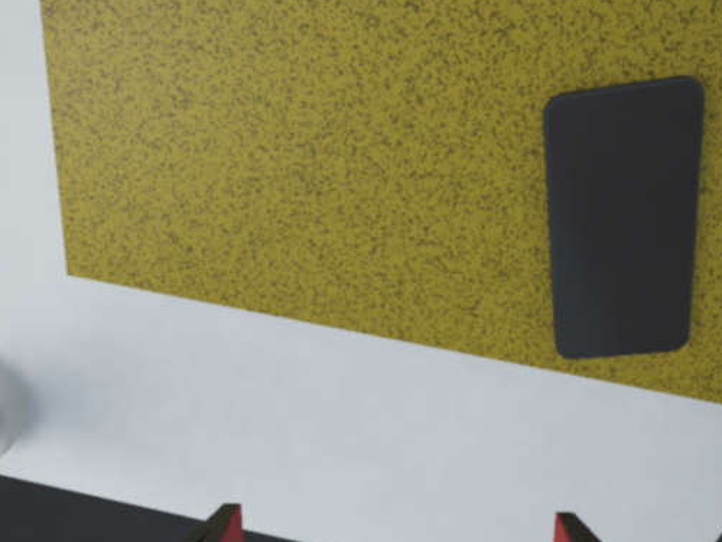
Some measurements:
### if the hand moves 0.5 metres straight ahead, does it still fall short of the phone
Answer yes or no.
no

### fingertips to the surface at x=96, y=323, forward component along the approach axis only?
around 0.269 metres

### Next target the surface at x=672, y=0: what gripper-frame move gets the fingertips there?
right by 0.123 metres, up by 0.164 metres, forward by 0.179 metres

